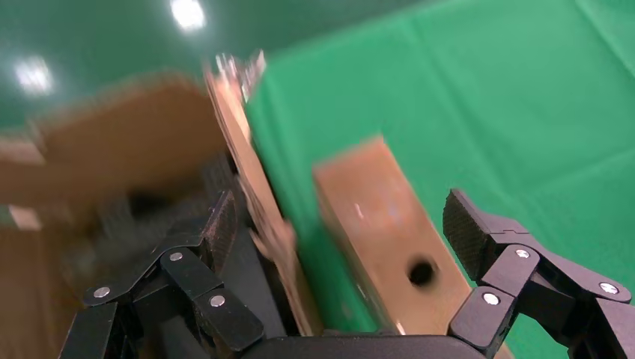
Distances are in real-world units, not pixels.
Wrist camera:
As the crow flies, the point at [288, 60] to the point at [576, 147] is 417 mm.
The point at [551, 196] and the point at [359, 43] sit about 335 mm from each other.
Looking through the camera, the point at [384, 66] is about 457 mm away.
